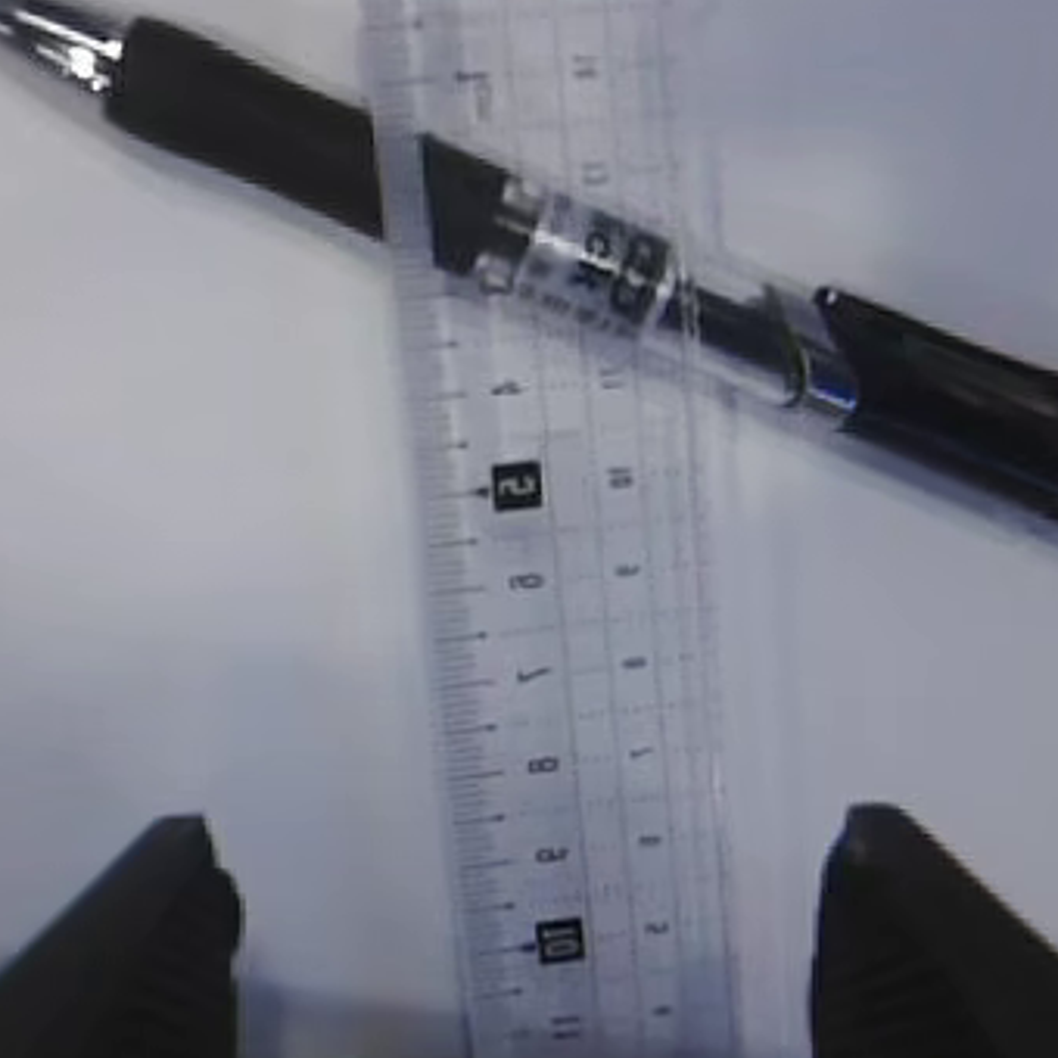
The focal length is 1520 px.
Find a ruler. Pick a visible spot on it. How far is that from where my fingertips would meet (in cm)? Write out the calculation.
Where the fingertips would meet: at (518, 856), depth ≈ 12.1 cm
Ruler: at (514, 17), depth ≈ 14.9 cm
Ahead = object depth - fingertip depth = 14.9 - 12.1 = 2.8 cm
Right of the fingertips ≈ -0.1 cm
Down from the fingertips ≈ -7.6 cm
Total distance = √(ahead² + right² + down²) = √(2.8² + (-0.1)² + (-7.6)²) = 8.1 cm
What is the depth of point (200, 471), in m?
0.165
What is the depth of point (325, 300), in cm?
16.3
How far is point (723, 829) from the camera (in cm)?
16.9
